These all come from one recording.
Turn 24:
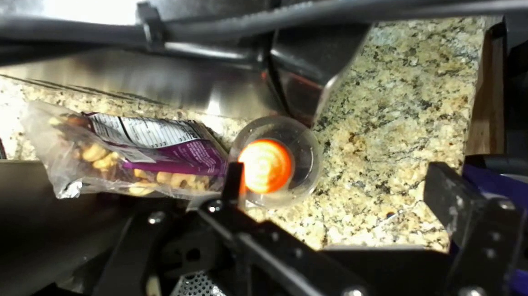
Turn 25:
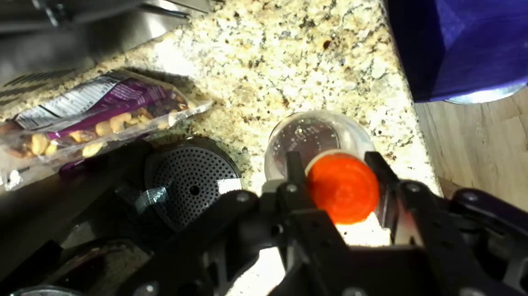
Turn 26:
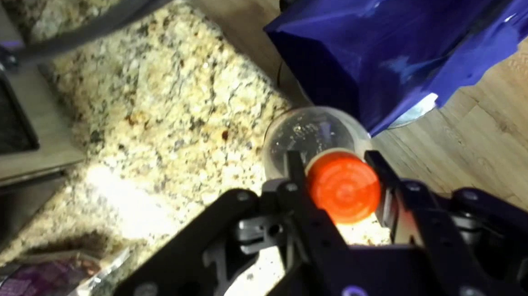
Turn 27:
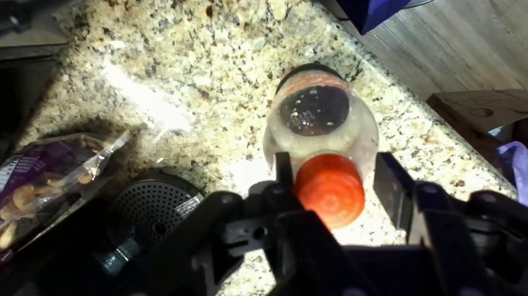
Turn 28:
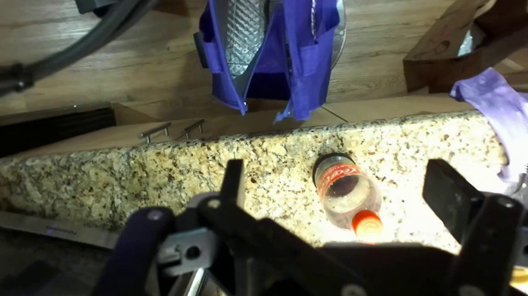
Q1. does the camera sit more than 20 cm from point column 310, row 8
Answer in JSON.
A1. {"answer": true}

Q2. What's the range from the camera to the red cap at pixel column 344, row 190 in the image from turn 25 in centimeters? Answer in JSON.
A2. {"answer_cm": 14.4}

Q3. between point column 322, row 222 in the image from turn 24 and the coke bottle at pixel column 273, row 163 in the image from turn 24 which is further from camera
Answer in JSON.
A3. {"answer": "point column 322, row 222 in the image from turn 24"}

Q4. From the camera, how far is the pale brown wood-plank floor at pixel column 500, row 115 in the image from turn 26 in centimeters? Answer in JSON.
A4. {"answer_cm": 120.1}

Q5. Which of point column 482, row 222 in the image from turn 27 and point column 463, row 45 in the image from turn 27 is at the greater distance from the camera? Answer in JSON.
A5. {"answer": "point column 463, row 45 in the image from turn 27"}

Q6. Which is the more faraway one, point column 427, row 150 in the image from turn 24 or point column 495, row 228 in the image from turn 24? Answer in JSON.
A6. {"answer": "point column 427, row 150 in the image from turn 24"}

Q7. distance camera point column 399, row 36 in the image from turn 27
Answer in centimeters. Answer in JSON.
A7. {"answer_cm": 111.5}

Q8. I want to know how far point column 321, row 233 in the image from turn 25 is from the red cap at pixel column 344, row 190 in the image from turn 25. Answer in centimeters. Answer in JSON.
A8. {"answer_cm": 5.4}

